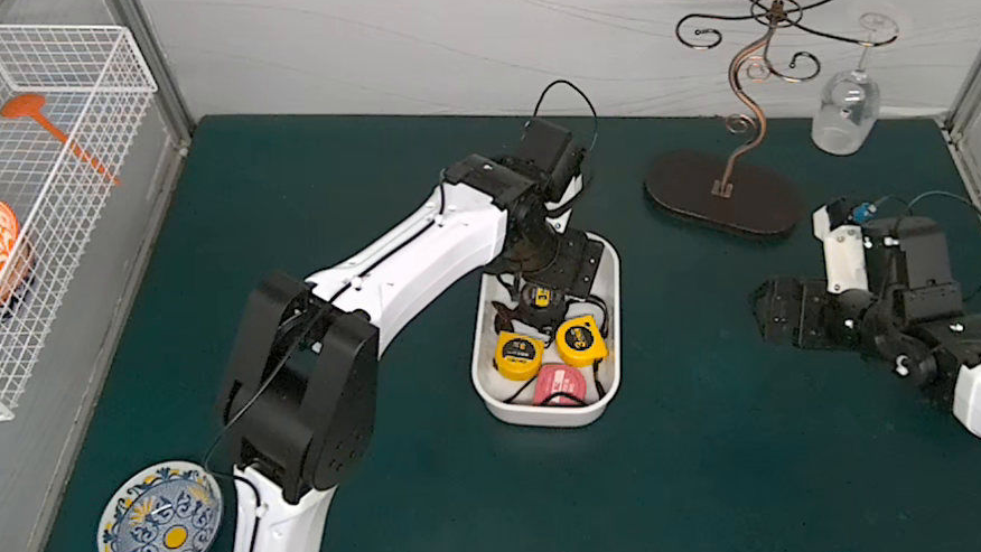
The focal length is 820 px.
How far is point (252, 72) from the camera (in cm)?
118.8
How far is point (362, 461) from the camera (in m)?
0.571
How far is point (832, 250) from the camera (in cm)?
79.1
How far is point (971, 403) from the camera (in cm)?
58.5
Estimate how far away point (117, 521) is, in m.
0.814
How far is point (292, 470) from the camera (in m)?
0.535
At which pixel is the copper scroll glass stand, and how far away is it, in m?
(693, 187), 1.136 m
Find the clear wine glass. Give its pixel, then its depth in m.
(849, 106), 0.966 m
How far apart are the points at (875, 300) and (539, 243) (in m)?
0.309
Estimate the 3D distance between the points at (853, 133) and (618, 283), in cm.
34.2
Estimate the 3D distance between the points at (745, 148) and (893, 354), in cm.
43.8
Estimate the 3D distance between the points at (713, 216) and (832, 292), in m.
0.340
